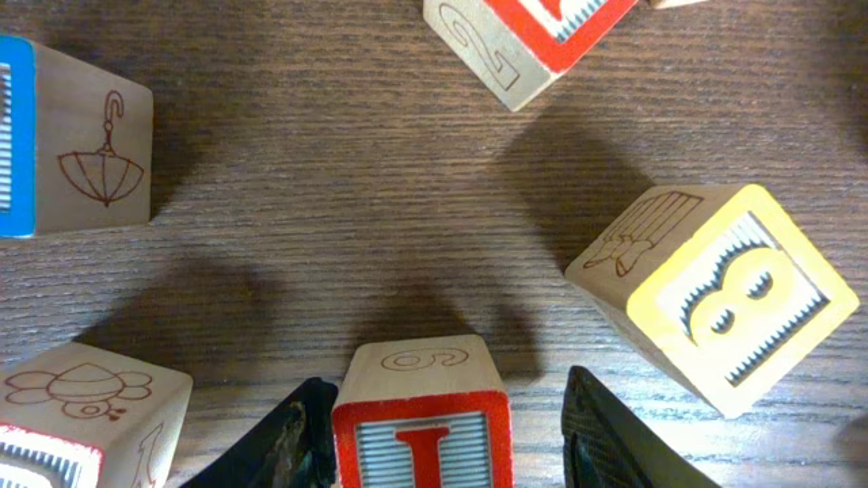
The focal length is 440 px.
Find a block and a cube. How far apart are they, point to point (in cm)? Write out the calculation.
Block: at (703, 273), depth ≈ 7.3 cm
Cube: at (421, 414), depth ≈ 7.4 cm
Gap across the image ≈ 5.3 cm
Depth gap = 7.4 - 7.3 = 0.1 cm
Distance = sqrt(gap across the image^2 + depth gap^2) = sqrt(5.3^2 + 0.1^2) = 5.3 cm
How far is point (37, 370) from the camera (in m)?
0.087
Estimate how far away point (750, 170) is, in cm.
10.2
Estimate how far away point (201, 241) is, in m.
0.100
